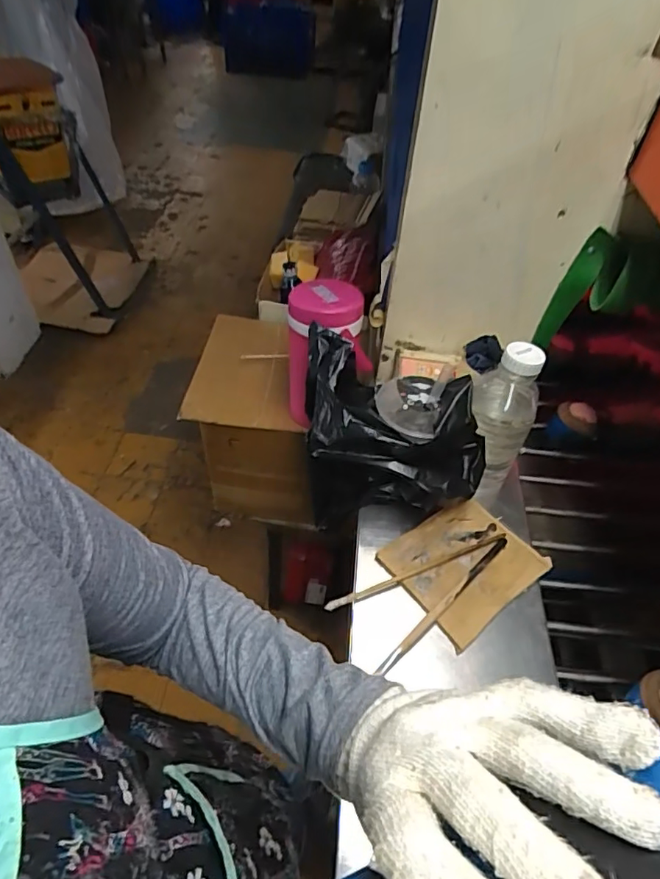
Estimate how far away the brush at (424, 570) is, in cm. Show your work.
Edges: (325, 611), (502, 535)
Actual span across the view ≈ 24.4 cm
Span in the image = √((502 - 325)² + (611 - 535)²) = 193 px
Focal length ≈ 540 px
Distance = focal length × actual span / span in the image = 540 × 24.4 / 193 = 68.3 cm
